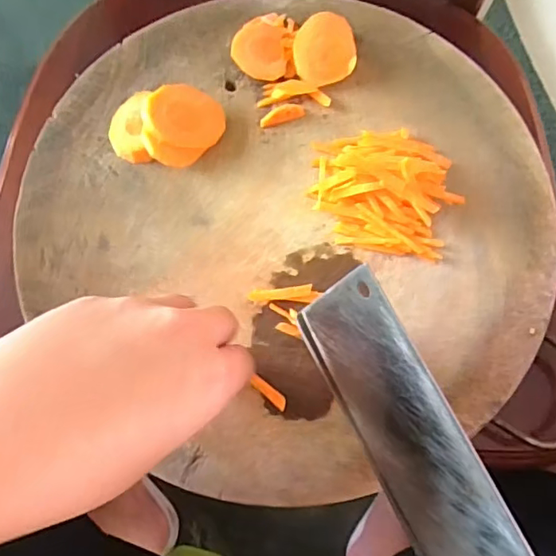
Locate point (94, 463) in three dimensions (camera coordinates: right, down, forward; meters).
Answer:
(-0.063, 0.063, 0.183)

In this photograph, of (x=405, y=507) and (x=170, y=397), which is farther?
(x=405, y=507)

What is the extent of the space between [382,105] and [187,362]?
0.249 m

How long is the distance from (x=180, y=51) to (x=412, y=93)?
0.167 metres

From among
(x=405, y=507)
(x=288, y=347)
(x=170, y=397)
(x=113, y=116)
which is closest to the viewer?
(x=170, y=397)

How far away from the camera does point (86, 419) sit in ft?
0.592

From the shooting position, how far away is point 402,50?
14.97 inches

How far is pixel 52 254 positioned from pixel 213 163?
118 mm

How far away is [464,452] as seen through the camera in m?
0.230

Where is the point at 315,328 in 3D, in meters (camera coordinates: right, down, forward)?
(0.020, 0.028, 0.294)

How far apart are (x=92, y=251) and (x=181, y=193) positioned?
0.067 metres

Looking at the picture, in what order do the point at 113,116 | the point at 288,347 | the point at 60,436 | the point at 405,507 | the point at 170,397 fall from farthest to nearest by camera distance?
1. the point at 113,116
2. the point at 288,347
3. the point at 405,507
4. the point at 170,397
5. the point at 60,436

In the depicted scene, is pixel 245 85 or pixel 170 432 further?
pixel 245 85

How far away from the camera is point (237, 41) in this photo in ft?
1.201

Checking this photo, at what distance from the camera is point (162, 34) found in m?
0.386

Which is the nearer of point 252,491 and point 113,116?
point 252,491

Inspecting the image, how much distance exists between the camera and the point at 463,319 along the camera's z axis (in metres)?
0.327

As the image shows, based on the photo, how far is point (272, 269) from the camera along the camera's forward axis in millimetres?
339

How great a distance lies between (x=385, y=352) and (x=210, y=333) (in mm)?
83

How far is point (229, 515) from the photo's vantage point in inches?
29.96

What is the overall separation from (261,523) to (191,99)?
2.073 feet

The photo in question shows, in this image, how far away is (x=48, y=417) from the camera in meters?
0.176

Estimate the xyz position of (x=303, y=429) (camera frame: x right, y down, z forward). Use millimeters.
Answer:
(15, 88, 312)
